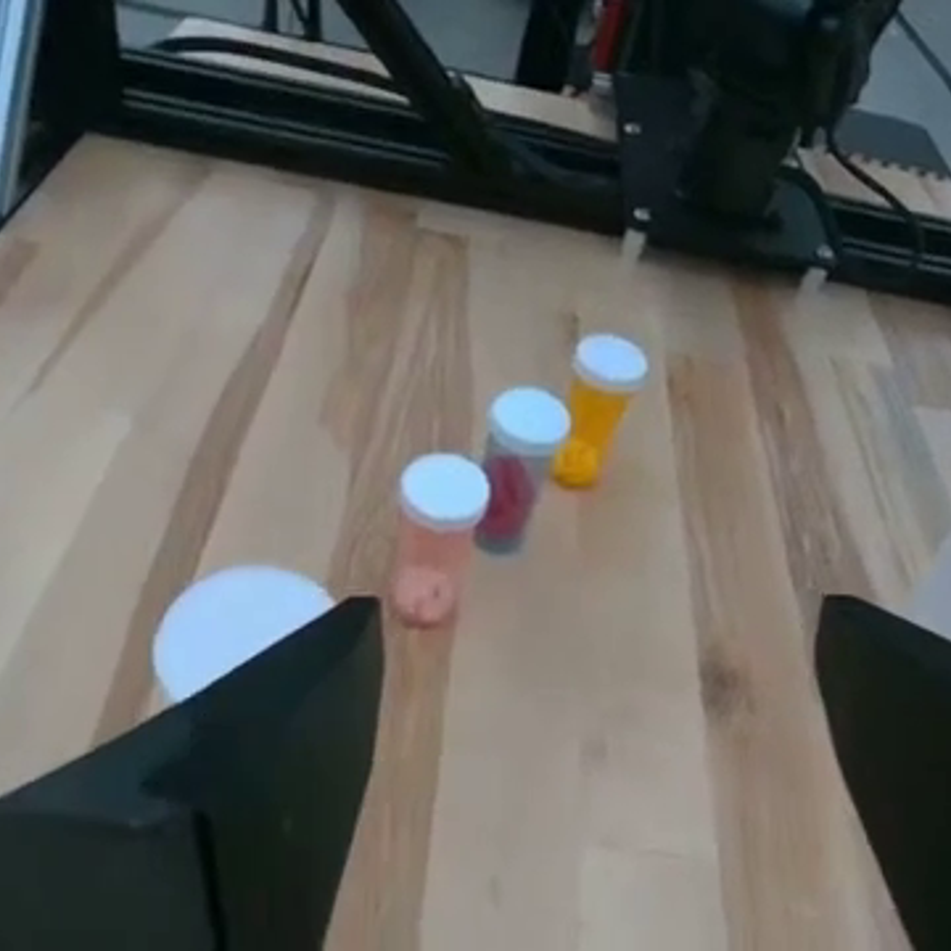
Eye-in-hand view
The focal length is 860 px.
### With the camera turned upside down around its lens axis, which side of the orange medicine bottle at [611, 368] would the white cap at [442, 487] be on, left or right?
Right.

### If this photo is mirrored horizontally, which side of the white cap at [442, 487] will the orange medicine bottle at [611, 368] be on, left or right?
Left.

